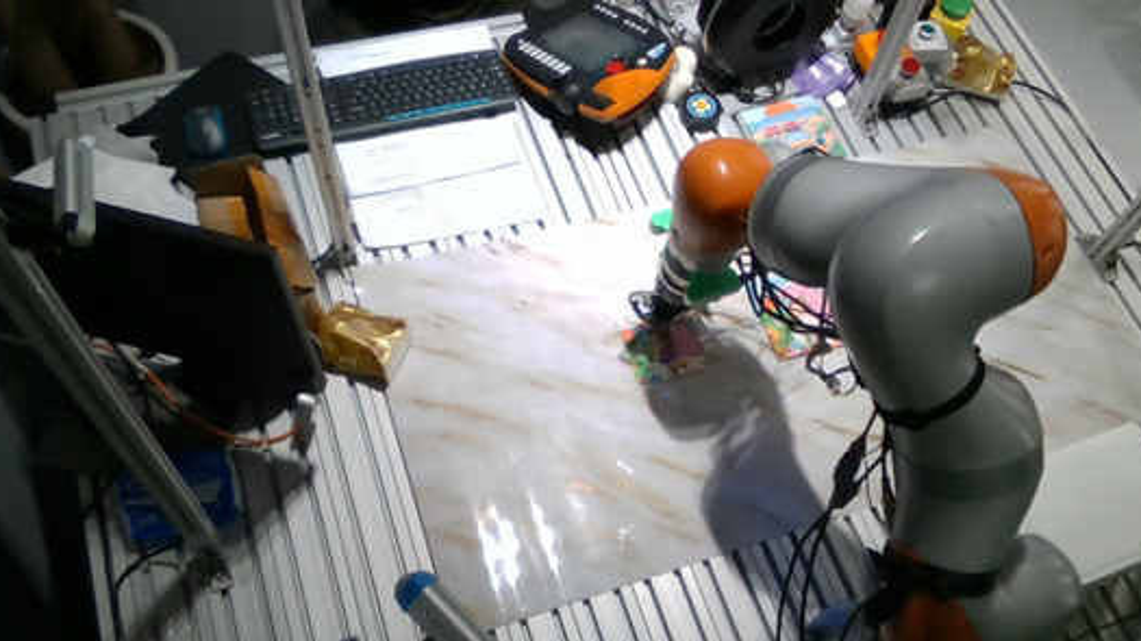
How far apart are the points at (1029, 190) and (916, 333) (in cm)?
15.9
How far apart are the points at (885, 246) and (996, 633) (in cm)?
39.8
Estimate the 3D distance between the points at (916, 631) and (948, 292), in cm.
34.3
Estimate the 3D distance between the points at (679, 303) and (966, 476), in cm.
59.9
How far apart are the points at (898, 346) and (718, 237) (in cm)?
41.0
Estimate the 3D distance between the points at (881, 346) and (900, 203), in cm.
12.6
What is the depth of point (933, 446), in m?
0.891
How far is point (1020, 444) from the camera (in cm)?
88.3
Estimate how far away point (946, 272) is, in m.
0.800
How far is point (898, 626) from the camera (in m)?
0.961
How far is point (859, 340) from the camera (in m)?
0.844
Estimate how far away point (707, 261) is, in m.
1.267
